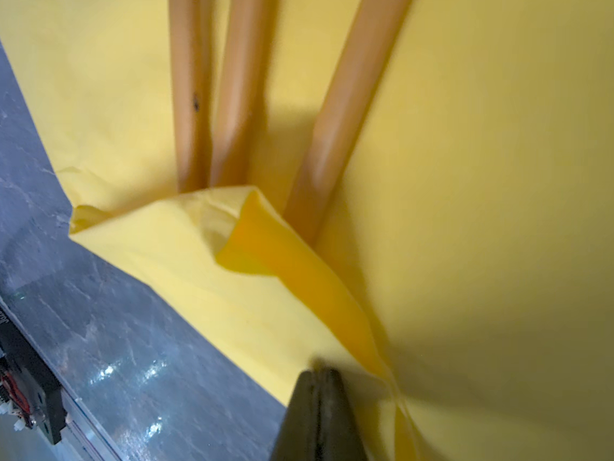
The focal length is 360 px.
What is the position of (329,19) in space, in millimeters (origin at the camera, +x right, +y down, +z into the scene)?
(4, -36, 62)

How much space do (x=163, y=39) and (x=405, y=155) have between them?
0.214ft

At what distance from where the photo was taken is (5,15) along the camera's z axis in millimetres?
125

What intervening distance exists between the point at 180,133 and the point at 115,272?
0.10 m

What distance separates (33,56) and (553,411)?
17.3 centimetres

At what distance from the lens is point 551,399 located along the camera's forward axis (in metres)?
0.07

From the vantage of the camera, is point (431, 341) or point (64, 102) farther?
point (64, 102)

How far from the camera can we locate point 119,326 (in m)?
0.18

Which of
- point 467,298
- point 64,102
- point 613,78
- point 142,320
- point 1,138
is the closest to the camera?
point 613,78

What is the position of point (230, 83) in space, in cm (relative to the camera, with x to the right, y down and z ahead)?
(-1.6, -2.9, 7.5)

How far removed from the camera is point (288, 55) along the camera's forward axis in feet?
0.23

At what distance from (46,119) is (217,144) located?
0.09 m

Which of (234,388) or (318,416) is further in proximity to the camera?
(234,388)

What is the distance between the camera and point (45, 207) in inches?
7.26

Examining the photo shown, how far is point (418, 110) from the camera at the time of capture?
0.06m

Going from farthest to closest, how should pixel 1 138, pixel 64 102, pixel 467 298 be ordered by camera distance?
pixel 1 138
pixel 64 102
pixel 467 298

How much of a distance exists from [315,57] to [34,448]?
0.49 m

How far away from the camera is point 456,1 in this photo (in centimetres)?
5.0

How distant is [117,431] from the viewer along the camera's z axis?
231mm

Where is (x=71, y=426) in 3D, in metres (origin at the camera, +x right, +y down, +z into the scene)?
(-0.175, 0.134, 0.295)

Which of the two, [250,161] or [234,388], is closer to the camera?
[250,161]

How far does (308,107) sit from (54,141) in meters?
0.11

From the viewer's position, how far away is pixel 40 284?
0.754 ft
